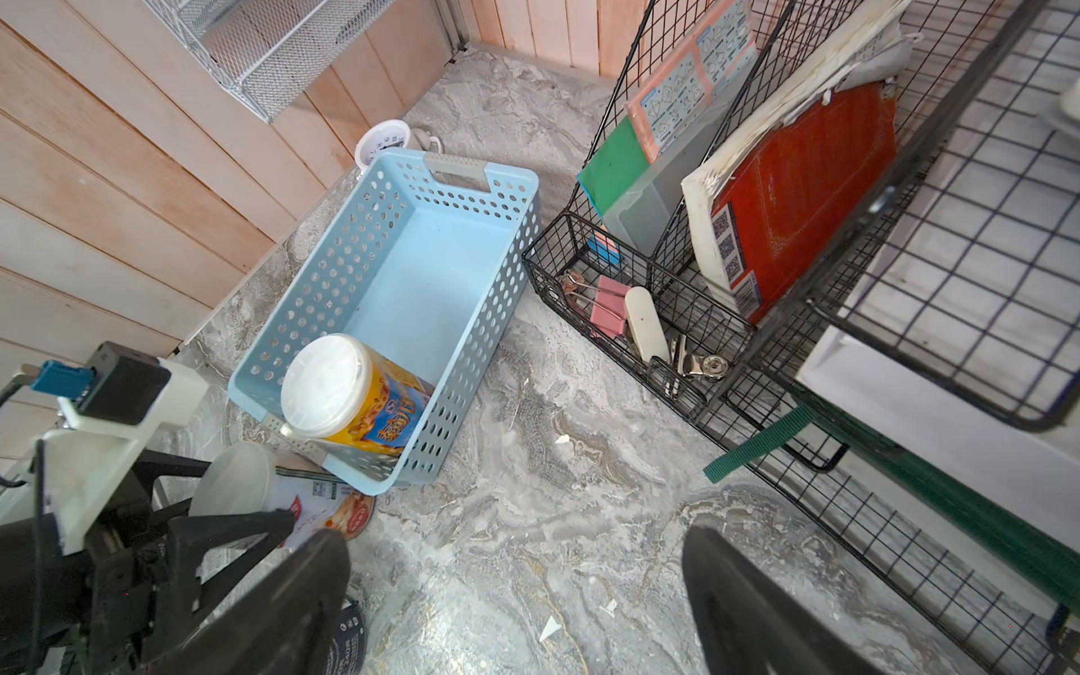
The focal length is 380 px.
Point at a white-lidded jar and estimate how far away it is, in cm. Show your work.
Location: (354, 399)
Opposite edges: (287, 370), (411, 432)
Size in pixels = sqrt((411 - 287)**2 + (432 - 370)**2) = 139 px
True size ~ 9.7 cm
Distance = focal length * true size / size in pixels = 380 * 9.7 / 139 = 26.5 cm
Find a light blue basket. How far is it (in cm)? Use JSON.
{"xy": [410, 277], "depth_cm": 46.7}
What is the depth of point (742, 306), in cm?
30.4
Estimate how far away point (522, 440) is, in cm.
35.0
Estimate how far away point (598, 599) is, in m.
0.29
